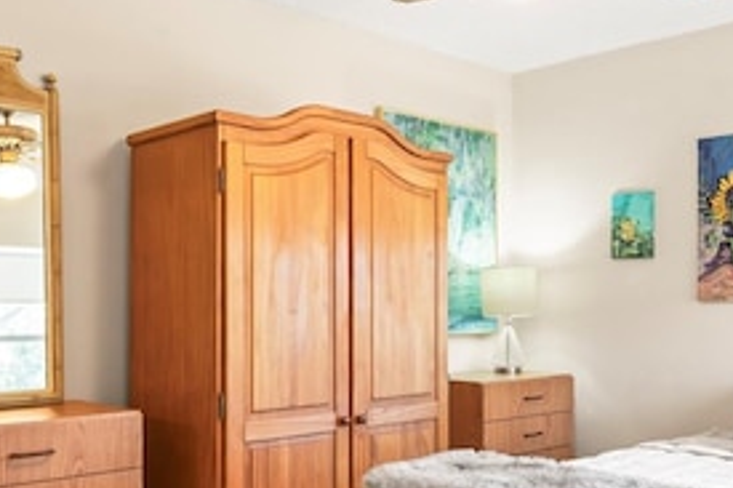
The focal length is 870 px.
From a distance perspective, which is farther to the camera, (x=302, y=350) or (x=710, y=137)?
(x=710, y=137)

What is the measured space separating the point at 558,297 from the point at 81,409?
93.8 inches

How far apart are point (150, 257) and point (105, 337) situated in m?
0.35

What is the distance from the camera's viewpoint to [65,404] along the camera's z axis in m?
3.14

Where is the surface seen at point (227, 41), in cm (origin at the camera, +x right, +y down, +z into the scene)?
(-53, -80, 368)

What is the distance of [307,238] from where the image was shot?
10.2 ft

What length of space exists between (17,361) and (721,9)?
301 centimetres

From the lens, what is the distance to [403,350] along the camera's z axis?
11.1 ft

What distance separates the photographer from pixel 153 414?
3.19 metres

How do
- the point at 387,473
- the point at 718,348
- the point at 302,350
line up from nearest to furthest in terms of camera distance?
the point at 387,473 → the point at 302,350 → the point at 718,348

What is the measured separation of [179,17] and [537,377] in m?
2.17

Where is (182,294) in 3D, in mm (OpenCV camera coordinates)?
(-601, 177, 3068)

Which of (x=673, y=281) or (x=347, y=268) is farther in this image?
(x=673, y=281)

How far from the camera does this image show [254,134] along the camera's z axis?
119 inches

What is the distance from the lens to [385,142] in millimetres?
3366

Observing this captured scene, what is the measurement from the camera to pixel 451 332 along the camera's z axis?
14.0 feet

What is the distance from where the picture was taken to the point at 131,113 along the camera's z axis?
344 centimetres

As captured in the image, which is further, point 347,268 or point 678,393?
point 678,393

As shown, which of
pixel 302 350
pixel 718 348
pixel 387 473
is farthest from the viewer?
pixel 718 348

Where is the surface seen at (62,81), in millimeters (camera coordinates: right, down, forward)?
(-1030, -558, 3290)

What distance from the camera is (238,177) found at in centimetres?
298

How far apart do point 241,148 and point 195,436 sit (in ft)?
3.15

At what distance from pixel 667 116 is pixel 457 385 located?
159 cm
